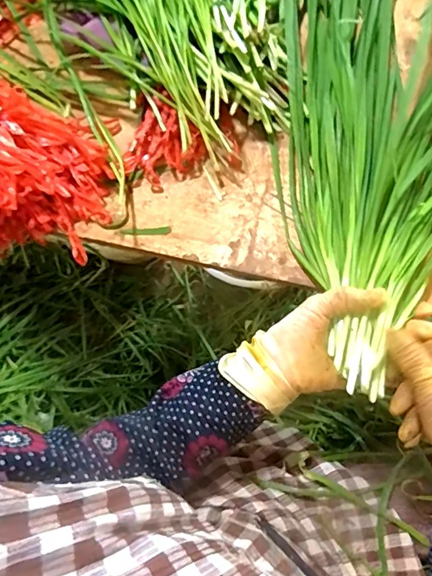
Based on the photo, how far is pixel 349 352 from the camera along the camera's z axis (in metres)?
0.346

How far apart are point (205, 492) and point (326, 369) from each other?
178 mm

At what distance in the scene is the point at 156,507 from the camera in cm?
26.1

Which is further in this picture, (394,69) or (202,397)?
(394,69)

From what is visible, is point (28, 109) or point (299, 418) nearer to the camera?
point (28, 109)

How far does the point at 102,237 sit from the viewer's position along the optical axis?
460 mm

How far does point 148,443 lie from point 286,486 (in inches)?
6.99

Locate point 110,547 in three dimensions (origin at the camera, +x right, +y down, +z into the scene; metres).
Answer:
(-0.050, 0.129, 0.218)

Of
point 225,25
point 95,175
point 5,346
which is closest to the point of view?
point 225,25

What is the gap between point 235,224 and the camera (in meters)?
0.439

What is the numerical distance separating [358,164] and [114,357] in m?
0.708

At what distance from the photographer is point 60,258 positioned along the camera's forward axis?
3.464 feet

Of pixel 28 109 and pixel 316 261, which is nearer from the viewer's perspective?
pixel 316 261

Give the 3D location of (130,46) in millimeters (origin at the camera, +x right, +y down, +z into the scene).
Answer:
(-72, -218, 462)

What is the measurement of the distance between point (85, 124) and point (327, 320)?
30.5 centimetres

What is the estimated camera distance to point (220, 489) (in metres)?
0.418

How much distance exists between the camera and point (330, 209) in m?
0.401

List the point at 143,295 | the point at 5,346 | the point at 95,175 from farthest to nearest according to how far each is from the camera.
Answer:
the point at 143,295
the point at 5,346
the point at 95,175

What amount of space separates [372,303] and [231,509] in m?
0.224

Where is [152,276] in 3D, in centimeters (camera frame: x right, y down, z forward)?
(-13.8, -1.7, 110.7)

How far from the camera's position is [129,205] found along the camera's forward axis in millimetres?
468

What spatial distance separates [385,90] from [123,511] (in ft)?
1.388

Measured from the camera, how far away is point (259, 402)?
13.92 inches
